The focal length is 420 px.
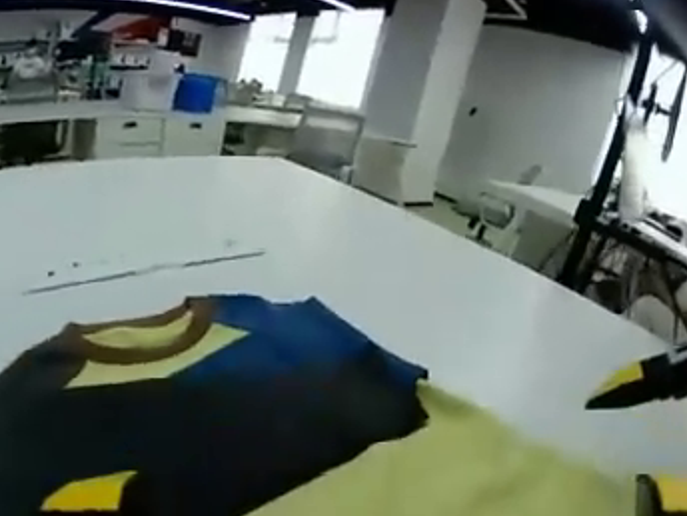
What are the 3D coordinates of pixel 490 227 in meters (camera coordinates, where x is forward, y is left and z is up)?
(3.306, -1.188, 0.270)

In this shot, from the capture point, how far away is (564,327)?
0.518m

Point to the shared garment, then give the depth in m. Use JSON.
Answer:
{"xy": [328, 515], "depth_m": 0.200}

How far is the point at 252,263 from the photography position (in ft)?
1.639

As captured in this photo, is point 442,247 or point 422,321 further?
point 442,247

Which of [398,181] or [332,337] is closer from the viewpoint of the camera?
[332,337]

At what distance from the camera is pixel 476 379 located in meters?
0.361

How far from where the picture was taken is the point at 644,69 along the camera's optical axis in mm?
704

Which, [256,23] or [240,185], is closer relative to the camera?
[240,185]

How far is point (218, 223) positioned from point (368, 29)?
19.109 ft

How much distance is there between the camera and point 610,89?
3.914 metres

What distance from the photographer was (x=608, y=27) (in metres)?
3.700

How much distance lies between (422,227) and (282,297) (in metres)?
0.462

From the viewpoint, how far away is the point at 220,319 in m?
0.362

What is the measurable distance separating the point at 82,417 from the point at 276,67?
715.0 centimetres

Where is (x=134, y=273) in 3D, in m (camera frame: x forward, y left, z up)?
(0.415, 0.224, -0.011)

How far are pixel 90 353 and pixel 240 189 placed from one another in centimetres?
57.3

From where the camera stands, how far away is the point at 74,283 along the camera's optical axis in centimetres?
37.0
